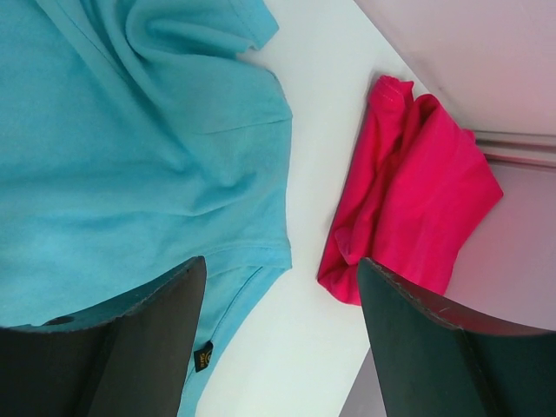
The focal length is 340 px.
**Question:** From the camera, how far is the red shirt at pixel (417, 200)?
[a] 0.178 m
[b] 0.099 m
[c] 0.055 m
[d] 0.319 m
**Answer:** d

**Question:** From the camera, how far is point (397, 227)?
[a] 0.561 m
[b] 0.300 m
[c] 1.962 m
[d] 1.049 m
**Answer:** b

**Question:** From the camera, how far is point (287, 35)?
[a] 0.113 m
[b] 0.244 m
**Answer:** b

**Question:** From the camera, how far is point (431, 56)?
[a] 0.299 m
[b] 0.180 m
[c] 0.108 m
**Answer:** a

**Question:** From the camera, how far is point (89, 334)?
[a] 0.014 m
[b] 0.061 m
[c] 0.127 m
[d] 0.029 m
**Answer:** b

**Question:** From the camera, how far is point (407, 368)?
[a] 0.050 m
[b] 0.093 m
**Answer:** b

